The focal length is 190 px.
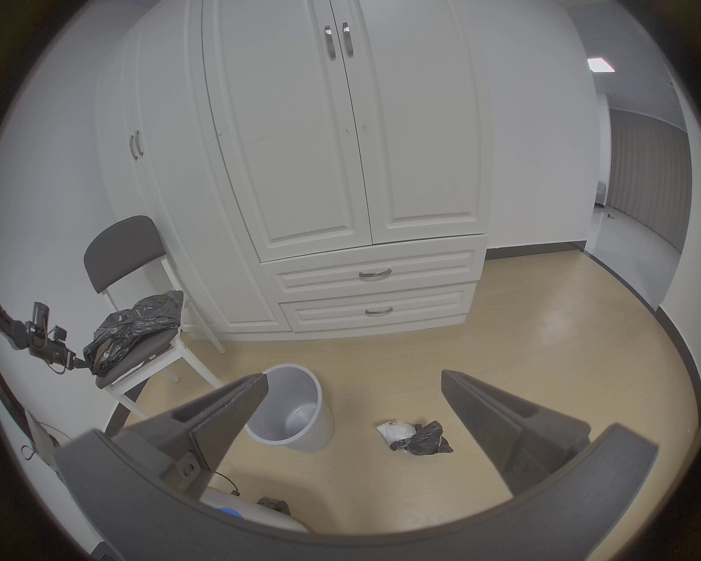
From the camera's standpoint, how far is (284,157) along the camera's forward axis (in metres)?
0.453

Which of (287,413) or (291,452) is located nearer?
(291,452)

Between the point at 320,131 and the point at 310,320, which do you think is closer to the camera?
the point at 320,131

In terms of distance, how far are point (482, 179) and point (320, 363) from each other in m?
0.898

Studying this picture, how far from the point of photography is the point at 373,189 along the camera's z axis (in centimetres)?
50.1

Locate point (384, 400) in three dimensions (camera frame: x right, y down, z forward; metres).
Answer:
(0.121, 0.421, 0.594)

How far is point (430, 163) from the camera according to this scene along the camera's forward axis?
449 millimetres

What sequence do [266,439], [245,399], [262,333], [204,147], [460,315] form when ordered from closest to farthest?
1. [245,399]
2. [266,439]
3. [204,147]
4. [460,315]
5. [262,333]

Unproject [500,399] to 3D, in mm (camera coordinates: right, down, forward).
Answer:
(57, 45, 53)

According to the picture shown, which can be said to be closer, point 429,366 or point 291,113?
point 291,113

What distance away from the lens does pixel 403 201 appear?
1.695 ft

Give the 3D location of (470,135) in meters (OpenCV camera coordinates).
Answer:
(0.335, -0.405, 0.391)

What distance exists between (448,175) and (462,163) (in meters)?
0.058

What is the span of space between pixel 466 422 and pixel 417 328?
0.811 m

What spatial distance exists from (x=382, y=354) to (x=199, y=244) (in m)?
0.862

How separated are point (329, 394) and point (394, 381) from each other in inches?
9.82

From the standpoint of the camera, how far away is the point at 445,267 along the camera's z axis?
0.617 m

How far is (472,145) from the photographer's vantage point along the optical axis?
15.96 inches

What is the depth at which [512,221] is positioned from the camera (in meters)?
1.038

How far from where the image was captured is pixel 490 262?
118.6cm

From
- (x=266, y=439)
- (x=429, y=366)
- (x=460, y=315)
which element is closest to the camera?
(x=266, y=439)

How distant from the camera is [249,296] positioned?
2.417ft

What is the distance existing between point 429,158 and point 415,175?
2.44 inches
